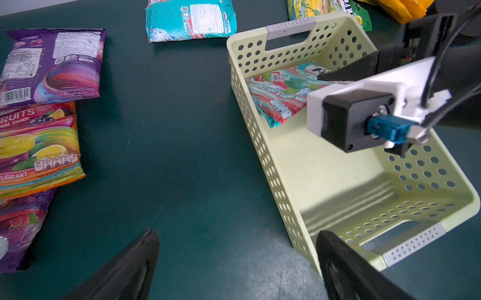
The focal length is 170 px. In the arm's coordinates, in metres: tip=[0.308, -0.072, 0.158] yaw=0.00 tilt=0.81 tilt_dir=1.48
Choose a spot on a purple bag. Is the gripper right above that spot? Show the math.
Purple bag: at (52, 67)
Going straight down, the gripper lands at: (228, 221)
Gap right in the picture ≈ -0.269 m
Gap up in the picture ≈ 0.208 m
Picture right, in the arm's axes = (cos(yaw), sin(yaw)) = (cos(0.00), sin(0.00)) = (1.000, 0.000)
Picture up, in the arm's axes = (-sin(yaw), cos(yaw)) = (0.000, 1.000)
Move = gap right × picture right + gap up × picture up = -0.269 × (1.000, 0.000) + 0.208 × (0.000, 1.000) = (-0.269, 0.208) m
New position = tip + move = (0.308, -0.072) + (-0.269, 0.208) = (0.039, 0.136) m
Distance to move = √((-0.269)² + 0.208²) = 0.340 m
Lined up (within 0.02 m)? 0.340 ≥ 0.02, so no
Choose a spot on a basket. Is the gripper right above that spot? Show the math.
Basket: at (353, 194)
Going straight down, the gripper lands at: (228, 221)
Gap right in the picture ≈ 0.192 m
Gap up in the picture ≈ 0.034 m
Picture right, in the arm's axes = (cos(yaw), sin(yaw)) = (cos(0.00), sin(0.00)) = (1.000, 0.000)
Picture up, in the arm's axes = (-sin(yaw), cos(yaw)) = (0.000, 1.000)
Move = gap right × picture right + gap up × picture up = 0.192 × (1.000, 0.000) + 0.034 × (0.000, 1.000) = (0.192, 0.034) m
New position = tip + move = (0.308, -0.072) + (0.192, 0.034) = (0.500, -0.038) m
Distance to move = √(0.192² + 0.034²) = 0.195 m
Lined up (within 0.02 m)? 0.195 ≥ 0.02, so no
